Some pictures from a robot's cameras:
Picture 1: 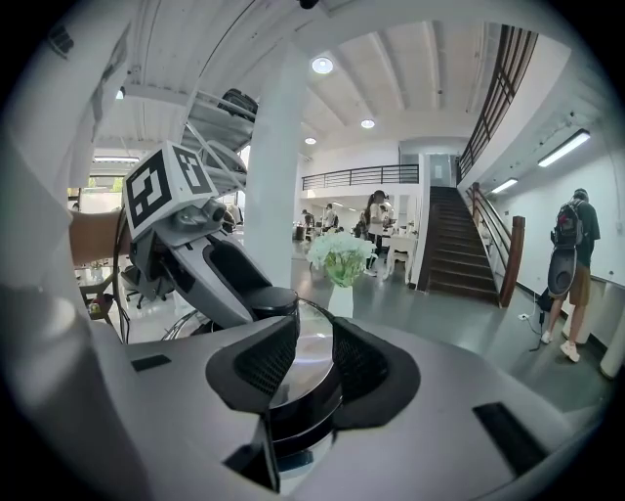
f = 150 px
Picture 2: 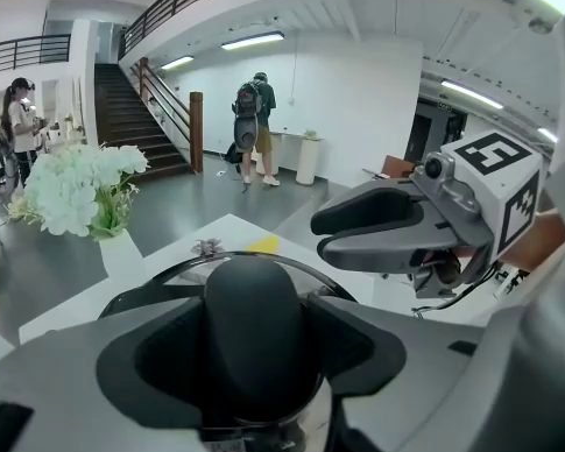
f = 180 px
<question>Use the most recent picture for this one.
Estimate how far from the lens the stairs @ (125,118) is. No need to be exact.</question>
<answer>about 2.0 m</answer>
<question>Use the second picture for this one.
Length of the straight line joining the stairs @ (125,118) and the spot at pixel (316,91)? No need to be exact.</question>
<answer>about 3.4 m</answer>
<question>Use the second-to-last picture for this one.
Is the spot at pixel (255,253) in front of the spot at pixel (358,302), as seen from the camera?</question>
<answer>yes</answer>
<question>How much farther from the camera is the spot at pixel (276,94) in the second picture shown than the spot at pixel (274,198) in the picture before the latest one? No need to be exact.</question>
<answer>1.8 m</answer>
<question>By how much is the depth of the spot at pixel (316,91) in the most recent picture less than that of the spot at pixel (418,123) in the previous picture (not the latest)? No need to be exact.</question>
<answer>2.0 m</answer>
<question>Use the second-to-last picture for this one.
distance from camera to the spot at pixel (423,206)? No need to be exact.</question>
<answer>about 1.8 m</answer>
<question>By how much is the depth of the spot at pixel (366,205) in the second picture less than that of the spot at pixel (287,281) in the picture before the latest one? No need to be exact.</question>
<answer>0.9 m</answer>
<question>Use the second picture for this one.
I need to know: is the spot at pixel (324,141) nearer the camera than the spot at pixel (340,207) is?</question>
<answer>no</answer>
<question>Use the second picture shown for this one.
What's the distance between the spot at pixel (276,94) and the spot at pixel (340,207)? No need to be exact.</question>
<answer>about 3.4 m</answer>
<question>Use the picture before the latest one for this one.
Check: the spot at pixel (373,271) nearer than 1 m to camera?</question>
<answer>no</answer>
